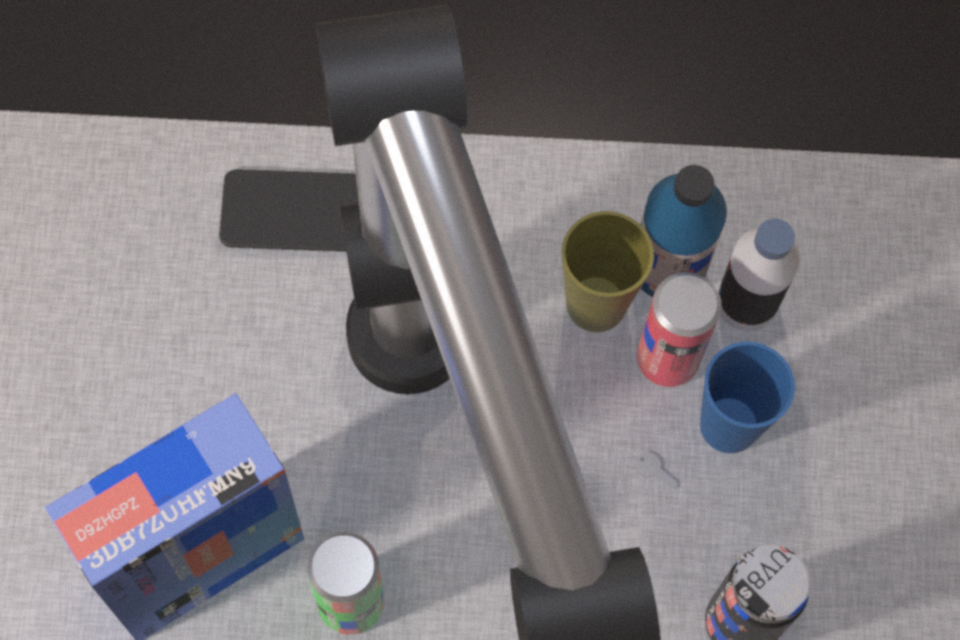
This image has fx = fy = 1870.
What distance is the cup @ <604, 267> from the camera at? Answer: The cup @ <604, 267> lies at roughly 1.57 m from the camera.
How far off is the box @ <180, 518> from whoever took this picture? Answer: The camera depth at the box @ <180, 518> is 1.30 m.
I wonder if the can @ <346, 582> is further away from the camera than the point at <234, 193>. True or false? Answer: False.
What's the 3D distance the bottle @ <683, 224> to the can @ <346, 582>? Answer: Straight-line distance, the bottle @ <683, 224> to the can @ <346, 582>: 0.38 m.
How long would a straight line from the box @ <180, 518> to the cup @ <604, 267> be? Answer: The 3D distance between the box @ <180, 518> and the cup @ <604, 267> comes to 0.45 m.
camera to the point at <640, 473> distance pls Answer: Judging by eye, the point at <640, 473> is 1.54 m from the camera.
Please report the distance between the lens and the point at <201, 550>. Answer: The point at <201, 550> sits 1.36 m from the camera.
